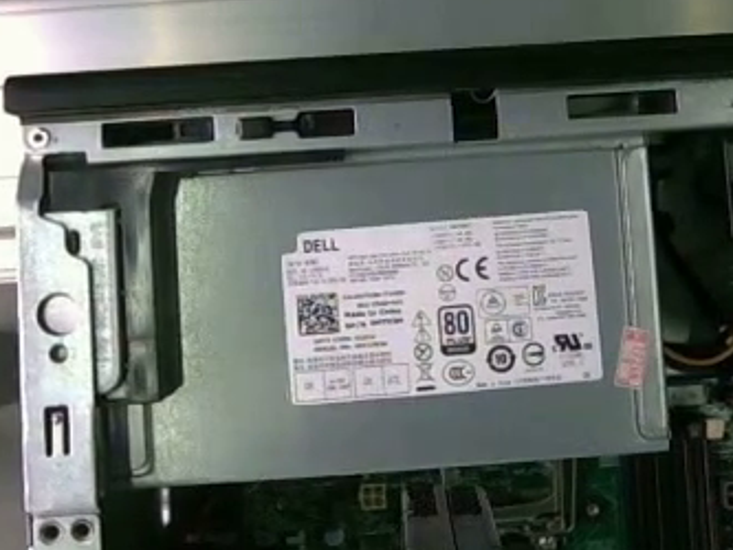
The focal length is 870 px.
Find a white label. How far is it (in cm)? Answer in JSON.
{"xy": [450, 306], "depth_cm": 21.6}
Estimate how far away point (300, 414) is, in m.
0.214
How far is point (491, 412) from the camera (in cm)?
21.5
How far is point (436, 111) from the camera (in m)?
0.209
